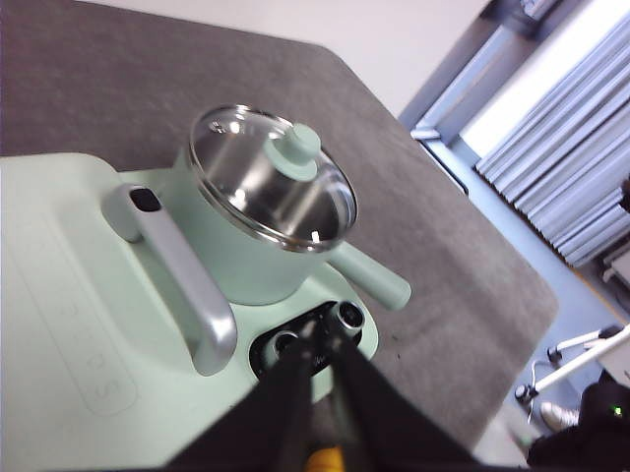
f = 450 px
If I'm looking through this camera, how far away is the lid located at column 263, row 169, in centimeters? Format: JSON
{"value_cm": 35.2}
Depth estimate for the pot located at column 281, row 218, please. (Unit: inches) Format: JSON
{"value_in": 13.1}
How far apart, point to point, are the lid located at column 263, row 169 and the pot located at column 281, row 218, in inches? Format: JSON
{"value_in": 1.9}
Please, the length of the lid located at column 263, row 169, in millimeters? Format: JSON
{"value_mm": 153}
